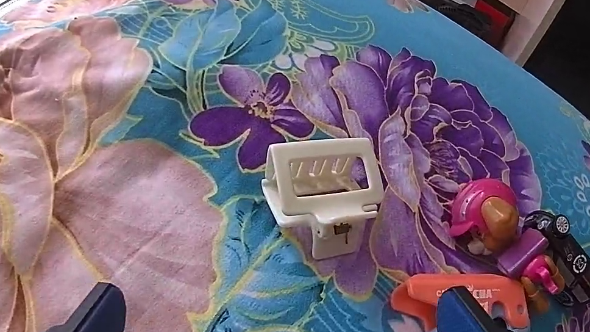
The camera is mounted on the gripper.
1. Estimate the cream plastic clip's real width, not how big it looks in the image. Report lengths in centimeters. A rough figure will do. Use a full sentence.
The real-world width of the cream plastic clip is close to 5 cm.
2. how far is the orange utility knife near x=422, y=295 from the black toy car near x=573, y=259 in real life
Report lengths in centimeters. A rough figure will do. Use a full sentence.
As the crow flies, the black toy car to the orange utility knife is 11 cm.
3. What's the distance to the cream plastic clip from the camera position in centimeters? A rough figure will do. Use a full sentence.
The distance between the lens and the cream plastic clip is 16 cm.
